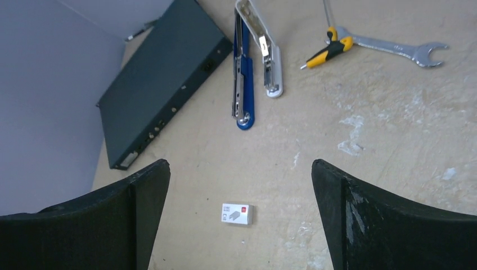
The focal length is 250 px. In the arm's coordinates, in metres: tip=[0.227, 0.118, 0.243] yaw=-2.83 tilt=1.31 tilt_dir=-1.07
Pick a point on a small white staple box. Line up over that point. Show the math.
Small white staple box: pixel (237, 213)
Going straight down, the gripper lands at: (344, 198)
Error right in the image ≈ -0.168 m
Error up in the image ≈ -0.012 m
Image right, in the arm's axes = (cos(yaw), sin(yaw)) = (cos(-2.83), sin(-2.83)) = (-0.952, -0.307)
Image up, in the arm's axes = (-sin(yaw), cos(yaw)) = (0.307, -0.952)
Move = error right × image right + error up × image up = -0.168 × (-0.952, -0.307) + (-0.012) × (0.307, -0.952) = (0.156, 0.063) m
Goal = tip + move = (0.227, 0.118) + (0.156, 0.063) = (0.383, 0.181) m
Distance to move = √(0.156² + 0.063²) = 0.168 m
Lined up before moving (within 0.02 m)? 0.168 ≥ 0.02, so no
